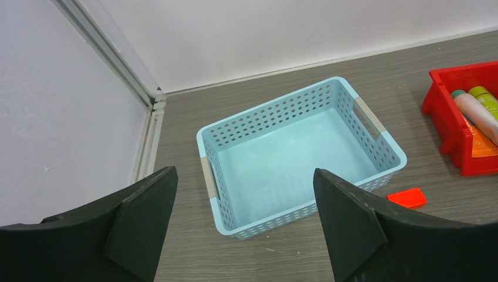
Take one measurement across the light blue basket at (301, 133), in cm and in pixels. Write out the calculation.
Real size ≈ 29.5 cm
Opposite edges: (207, 190), (379, 122)
Apparent size = √((379 - 207)² + (190 - 122)²) = 185 px
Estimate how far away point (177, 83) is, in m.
0.682
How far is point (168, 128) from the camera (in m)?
0.619
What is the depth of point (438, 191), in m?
0.406
